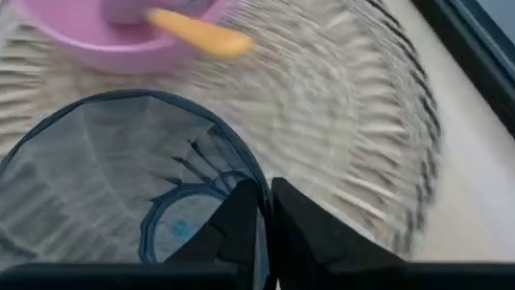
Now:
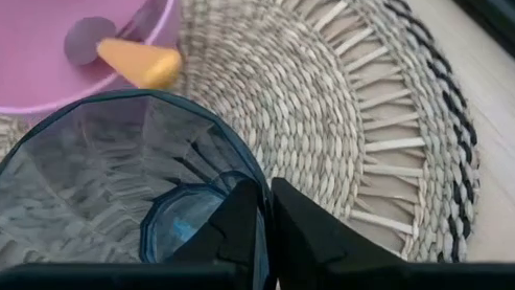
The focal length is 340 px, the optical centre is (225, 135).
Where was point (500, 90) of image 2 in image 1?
[458, 98]
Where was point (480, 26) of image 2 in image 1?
[448, 49]
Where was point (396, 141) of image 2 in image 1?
[382, 126]
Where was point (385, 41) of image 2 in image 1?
[381, 49]
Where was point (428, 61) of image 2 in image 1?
[410, 68]
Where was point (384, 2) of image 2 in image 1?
[382, 18]
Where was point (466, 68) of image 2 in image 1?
[436, 78]
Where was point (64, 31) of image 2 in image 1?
out of view
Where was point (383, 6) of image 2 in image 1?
[380, 21]
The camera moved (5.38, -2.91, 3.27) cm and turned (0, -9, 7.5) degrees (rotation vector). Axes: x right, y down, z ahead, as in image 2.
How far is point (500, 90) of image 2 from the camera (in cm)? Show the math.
Match in image 1: (458, 98)
Lens distortion: small
Without the rotation = (458, 98) rotated by (0, 9, -7.5) degrees = (538, 55)
Shift in x = 538 - 500 = 38 px
Pixels from centre = 538 - 225 = 313 px
Depth = (focal length · move right - pixels from centre · move ahead) / shift = (340 · 5.38 - 313 · 3.27) / 38 = (1829.2 - 1023.51) / 38 = 805.69 / 38 = 21.2 cm
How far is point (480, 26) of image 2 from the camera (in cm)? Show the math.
Match in image 1: (448, 49)
Lens distortion: small
Without the rotation = (448, 49) rotated by (0, 9, -7.5) degrees = (518, 2)
Shift in x = 518 - 480 = 38 px
Pixels from centre = 518 - 225 = 293 px
Depth = (focal length · move right - pixels from centre · move ahead) / shift = (340 · 5.38 - 293 · 3.27) / 38 = (1829.2 - 958.11) / 38 = 871.09 / 38 = 22.9 cm
